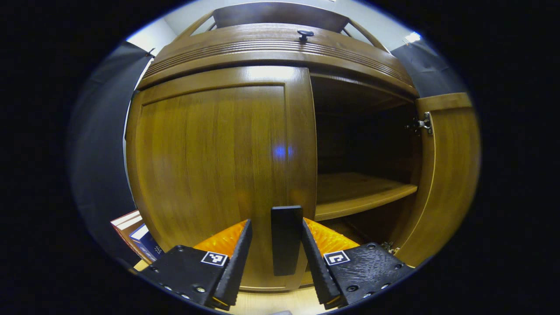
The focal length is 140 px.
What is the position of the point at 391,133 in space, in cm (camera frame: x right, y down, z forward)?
(29.2, -7.8, 26.4)

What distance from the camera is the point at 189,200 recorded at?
0.133m

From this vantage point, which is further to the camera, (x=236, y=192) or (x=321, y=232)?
(x=236, y=192)

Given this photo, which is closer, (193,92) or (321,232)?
(321,232)

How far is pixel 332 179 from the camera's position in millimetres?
356

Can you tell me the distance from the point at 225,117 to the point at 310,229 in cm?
15.3

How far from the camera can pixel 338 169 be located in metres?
0.493

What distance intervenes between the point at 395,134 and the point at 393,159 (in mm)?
71

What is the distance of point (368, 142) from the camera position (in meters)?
0.375

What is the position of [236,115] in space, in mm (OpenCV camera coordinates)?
(-43, -52, 135)

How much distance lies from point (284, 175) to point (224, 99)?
112mm

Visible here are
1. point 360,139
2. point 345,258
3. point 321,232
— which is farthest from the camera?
point 360,139

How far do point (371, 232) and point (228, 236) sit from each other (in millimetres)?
453

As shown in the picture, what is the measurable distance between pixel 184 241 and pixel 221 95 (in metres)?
0.233

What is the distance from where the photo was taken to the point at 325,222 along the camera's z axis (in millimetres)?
518

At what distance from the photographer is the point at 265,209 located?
5.54 inches

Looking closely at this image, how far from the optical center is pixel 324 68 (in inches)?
5.50

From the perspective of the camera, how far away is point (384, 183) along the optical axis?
0.815 ft

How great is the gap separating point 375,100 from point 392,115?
0.317 ft

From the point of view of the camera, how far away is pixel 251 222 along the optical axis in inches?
5.53

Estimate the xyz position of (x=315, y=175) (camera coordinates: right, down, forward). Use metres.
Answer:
(0.040, 0.018, 0.144)

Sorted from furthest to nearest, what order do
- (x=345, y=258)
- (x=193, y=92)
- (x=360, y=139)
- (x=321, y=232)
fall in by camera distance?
(x=360, y=139) → (x=193, y=92) → (x=321, y=232) → (x=345, y=258)

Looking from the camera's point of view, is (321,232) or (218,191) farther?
(218,191)
